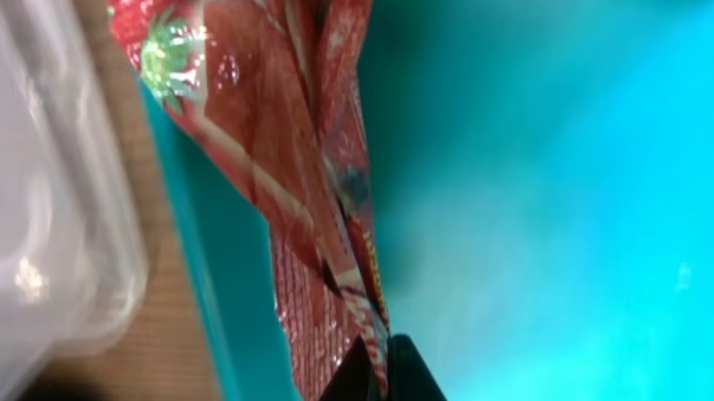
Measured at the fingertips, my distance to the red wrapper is 6.6 centimeters.
